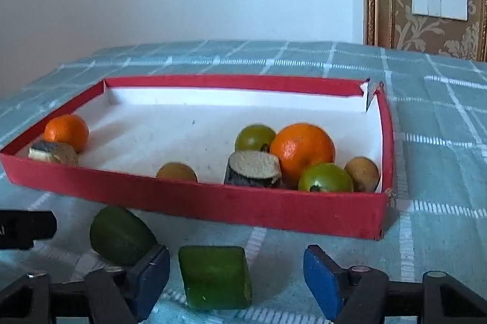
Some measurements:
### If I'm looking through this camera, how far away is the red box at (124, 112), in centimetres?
Approximately 38.1 cm.

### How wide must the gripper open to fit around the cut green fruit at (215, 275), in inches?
I'd put it at 1.2 in.

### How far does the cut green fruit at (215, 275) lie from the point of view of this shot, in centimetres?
Roughly 14.9 cm.

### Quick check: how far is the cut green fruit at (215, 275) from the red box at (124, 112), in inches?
Close to 11.2 in.

